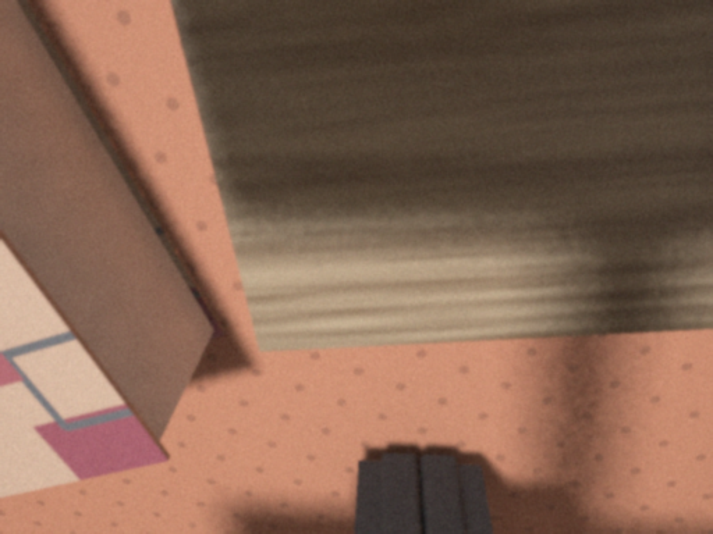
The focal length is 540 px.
Query: For this image, determine the depth of point (145, 107). Use cm. Leave out the unit.
Result: 8.9
Query: How far apart, point to point, are point (34, 4) and the block @ (460, 166)? Use cm. Leave out the unit.
Result: 7.3
Query: Range to the block @ (460, 166)? Use cm. Leave out the unit.
Result: 5.3
Query: Of point (120, 85) and point (300, 406), which sits deeper in the scene?
Result: point (300, 406)
Query: camera to point (166, 125) distance pls
Use cm. Leave out the unit.
Result: 9.1
Query: Distance between point (120, 85) and point (598, 181) please
Use cm. Leave out the unit.
Result: 7.4
